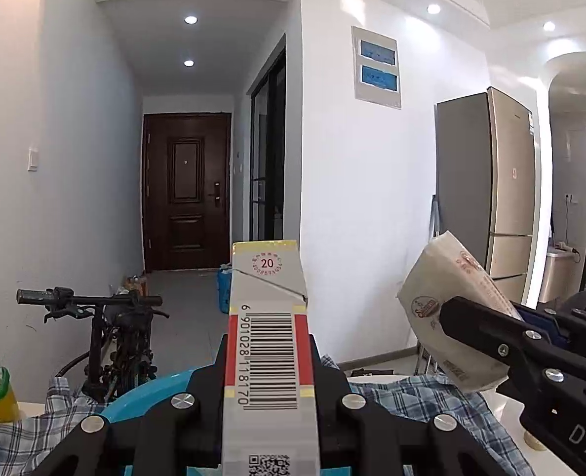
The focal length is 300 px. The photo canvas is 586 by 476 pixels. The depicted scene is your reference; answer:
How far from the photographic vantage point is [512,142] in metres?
1.325

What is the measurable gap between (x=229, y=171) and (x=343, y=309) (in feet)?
9.351

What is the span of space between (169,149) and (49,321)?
10.348ft

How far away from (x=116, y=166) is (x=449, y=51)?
113.61 inches

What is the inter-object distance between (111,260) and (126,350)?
1444 mm

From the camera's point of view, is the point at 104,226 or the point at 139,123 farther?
the point at 139,123

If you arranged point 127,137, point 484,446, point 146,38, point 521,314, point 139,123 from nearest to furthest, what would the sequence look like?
1. point 521,314
2. point 484,446
3. point 146,38
4. point 127,137
5. point 139,123

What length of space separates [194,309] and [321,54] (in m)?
2.376

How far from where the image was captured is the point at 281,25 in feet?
5.604

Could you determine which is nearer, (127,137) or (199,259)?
(127,137)

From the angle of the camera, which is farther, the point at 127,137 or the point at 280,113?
the point at 127,137

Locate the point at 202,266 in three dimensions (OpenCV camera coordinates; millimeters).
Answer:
(-1247, 384, 4059)

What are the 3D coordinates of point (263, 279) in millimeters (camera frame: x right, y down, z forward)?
(-9, 13, 92)

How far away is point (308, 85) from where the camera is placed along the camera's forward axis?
146.3cm

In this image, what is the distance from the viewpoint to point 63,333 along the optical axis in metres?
1.142

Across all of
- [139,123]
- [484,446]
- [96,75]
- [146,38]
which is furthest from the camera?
[139,123]

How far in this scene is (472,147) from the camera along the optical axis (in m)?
1.467

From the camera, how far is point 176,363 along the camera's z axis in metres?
1.764

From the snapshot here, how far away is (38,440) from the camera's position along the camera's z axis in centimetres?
24.8

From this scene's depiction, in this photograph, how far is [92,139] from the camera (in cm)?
163.6

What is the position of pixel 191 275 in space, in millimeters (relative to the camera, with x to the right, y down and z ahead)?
(-1325, 479, 3811)

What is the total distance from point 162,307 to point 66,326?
149.6cm

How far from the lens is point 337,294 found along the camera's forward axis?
1.702 metres
